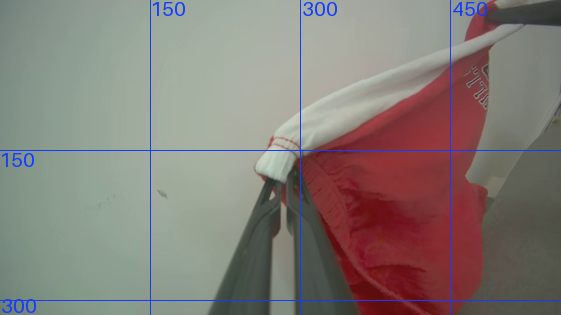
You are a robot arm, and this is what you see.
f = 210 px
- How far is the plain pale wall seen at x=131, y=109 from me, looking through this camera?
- 160 mm
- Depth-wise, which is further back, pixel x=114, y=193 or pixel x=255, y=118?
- pixel x=255, y=118
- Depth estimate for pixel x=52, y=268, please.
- 150 mm
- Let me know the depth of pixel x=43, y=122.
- 138 mm
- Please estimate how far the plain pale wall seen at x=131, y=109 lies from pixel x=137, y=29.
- 60 mm
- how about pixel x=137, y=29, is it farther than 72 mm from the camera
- yes
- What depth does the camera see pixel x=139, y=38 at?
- 156 mm
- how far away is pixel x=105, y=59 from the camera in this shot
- 149 mm
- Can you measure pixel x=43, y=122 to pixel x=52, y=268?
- 110 mm
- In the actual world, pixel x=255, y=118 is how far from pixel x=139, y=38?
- 109 mm
